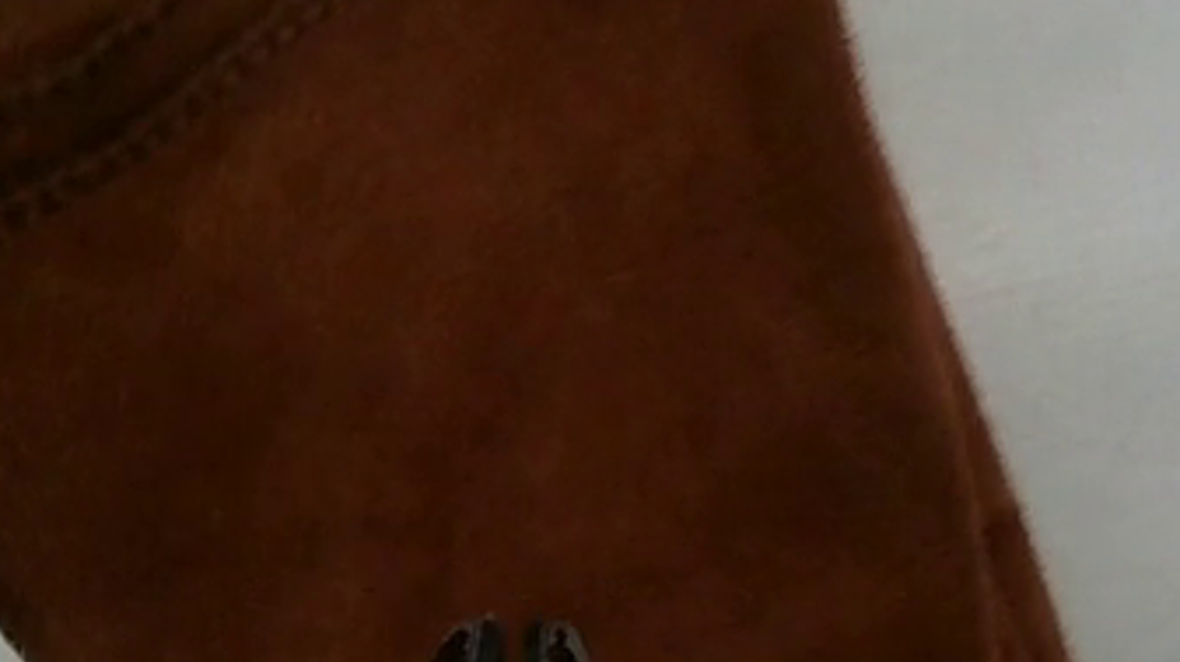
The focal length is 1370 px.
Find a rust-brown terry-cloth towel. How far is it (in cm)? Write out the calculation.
Location: (397, 246)
Endpoints: (6, 627), (935, 303)
Apparent size = √((935 - 6)² + (627 - 303)²) = 984 px
True size ≈ 15.7 cm
Depth = focal length × true size / apparent size = 1370 × 15.7 / 984 = 21.9 cm
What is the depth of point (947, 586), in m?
0.245
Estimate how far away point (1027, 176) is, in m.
0.234
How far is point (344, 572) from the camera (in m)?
0.215
